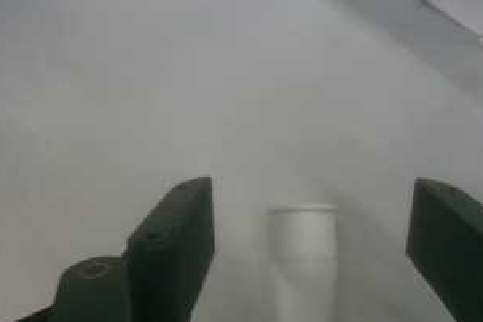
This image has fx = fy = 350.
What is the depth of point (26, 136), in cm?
16.6
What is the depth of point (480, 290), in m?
0.070
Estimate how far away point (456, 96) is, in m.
0.148
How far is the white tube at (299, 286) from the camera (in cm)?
11.5
